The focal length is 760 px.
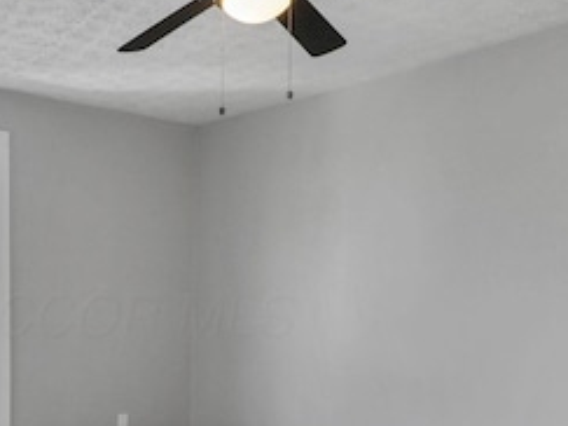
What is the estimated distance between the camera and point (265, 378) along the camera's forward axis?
4949mm

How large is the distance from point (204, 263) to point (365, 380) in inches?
60.8

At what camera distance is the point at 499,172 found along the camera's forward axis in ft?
13.1

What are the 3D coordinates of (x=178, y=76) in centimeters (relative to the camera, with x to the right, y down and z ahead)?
(-60, -75, 436)

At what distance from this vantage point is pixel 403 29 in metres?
3.79

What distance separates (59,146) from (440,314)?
2.51 meters

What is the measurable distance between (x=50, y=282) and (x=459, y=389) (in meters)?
2.48

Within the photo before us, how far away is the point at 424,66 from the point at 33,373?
285cm

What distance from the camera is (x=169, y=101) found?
4.91m

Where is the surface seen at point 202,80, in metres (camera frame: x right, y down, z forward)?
(-0.48, -0.74, 4.46)

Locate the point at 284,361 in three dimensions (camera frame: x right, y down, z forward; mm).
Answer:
(-6, 947, 4861)

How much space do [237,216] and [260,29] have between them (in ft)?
5.89

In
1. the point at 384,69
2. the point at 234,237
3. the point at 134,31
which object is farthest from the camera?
the point at 234,237

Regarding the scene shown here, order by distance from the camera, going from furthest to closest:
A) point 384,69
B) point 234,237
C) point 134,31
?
point 234,237
point 384,69
point 134,31

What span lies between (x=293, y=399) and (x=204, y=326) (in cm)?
93

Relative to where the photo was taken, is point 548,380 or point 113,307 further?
point 113,307

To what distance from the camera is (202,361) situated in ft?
17.6

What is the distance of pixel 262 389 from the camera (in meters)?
4.96

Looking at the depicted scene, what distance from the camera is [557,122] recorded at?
151 inches

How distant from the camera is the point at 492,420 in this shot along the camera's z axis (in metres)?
3.88

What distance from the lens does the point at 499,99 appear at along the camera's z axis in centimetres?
404

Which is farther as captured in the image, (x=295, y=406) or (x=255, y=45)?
(x=295, y=406)

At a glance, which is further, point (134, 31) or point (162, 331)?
point (162, 331)
